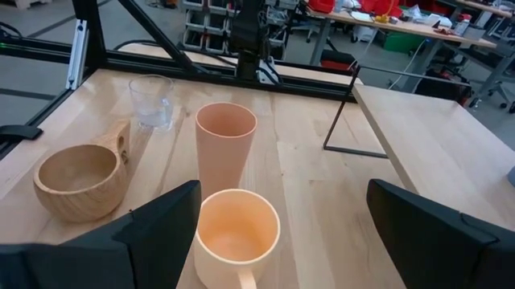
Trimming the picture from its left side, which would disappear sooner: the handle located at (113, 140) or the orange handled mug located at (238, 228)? the handle
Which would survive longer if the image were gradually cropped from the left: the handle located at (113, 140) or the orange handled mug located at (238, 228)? the orange handled mug
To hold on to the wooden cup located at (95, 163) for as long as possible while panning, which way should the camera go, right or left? left
